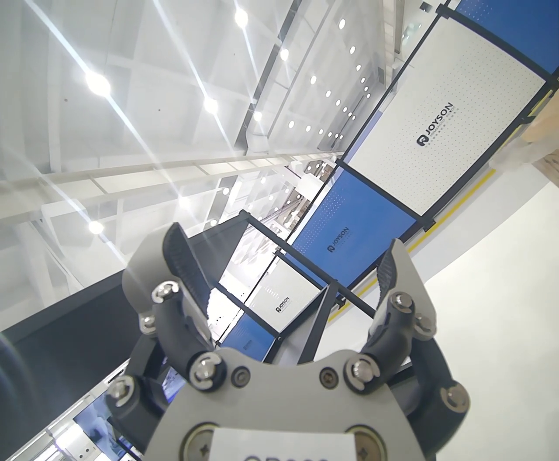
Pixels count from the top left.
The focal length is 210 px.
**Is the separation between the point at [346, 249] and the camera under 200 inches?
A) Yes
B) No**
A)

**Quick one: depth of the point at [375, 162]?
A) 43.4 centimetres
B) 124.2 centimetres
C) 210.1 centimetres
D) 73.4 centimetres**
C)

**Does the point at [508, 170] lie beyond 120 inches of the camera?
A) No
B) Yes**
A)

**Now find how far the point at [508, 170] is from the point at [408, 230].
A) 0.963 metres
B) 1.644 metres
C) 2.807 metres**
A)

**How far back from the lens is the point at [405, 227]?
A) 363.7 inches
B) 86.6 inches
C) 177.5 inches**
B)

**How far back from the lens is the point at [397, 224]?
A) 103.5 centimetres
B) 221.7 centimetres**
B)

